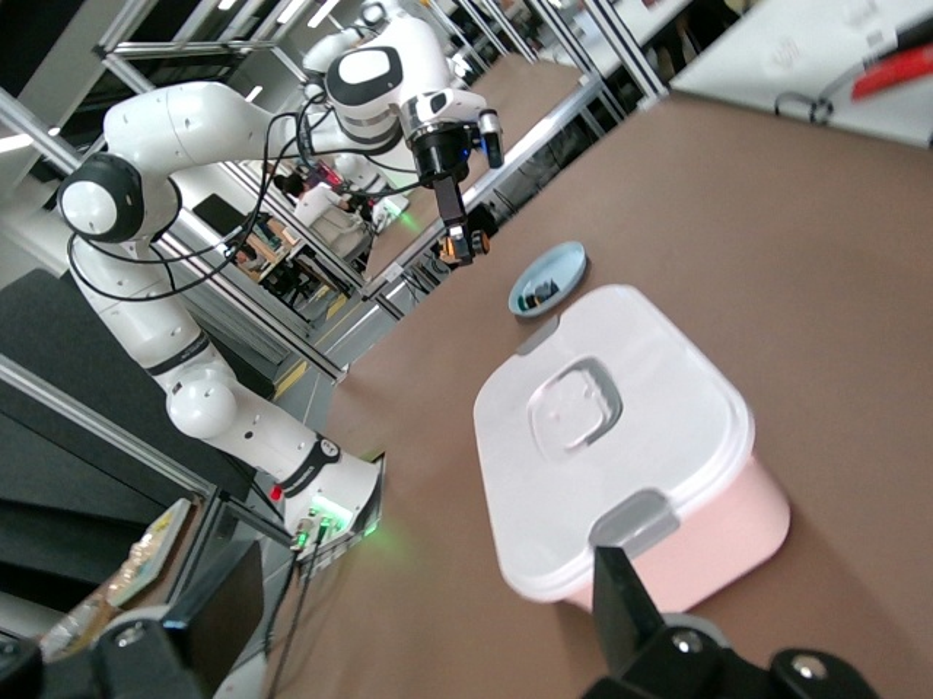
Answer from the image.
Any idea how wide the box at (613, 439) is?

9.3 inches

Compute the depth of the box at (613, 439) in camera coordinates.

18.6 inches

